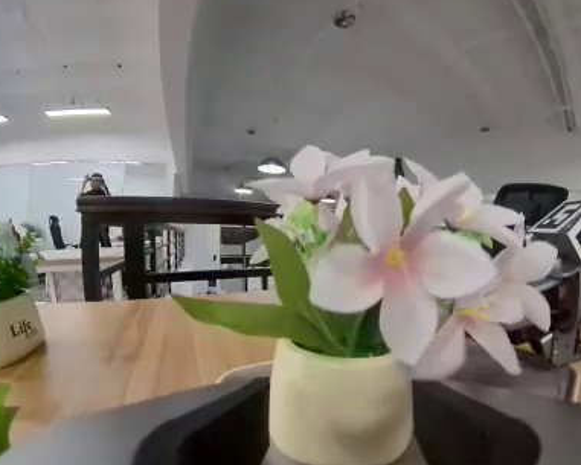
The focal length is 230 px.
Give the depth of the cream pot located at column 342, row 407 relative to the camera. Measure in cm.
6.9 cm
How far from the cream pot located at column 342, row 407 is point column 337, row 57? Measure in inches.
149.6 in
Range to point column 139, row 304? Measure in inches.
18.2 in
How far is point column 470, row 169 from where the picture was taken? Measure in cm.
441.2 cm
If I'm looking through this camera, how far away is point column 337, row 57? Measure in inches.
112.0 in
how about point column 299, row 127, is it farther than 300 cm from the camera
yes
